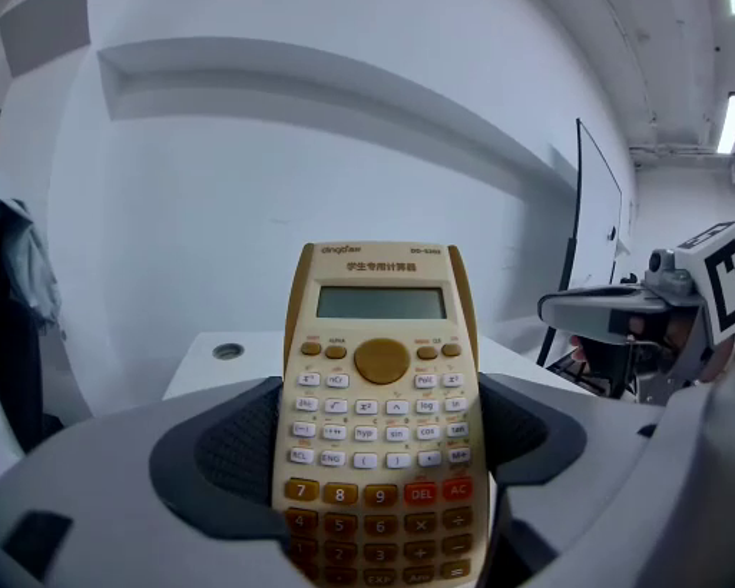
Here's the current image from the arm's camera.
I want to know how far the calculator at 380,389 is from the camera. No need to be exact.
Approximately 94 mm.
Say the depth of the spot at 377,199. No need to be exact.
That's 678 mm.
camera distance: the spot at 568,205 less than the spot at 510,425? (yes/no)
No.
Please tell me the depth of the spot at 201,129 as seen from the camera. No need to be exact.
It's roughly 416 mm from the lens.
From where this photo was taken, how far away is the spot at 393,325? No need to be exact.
Roughly 104 mm.
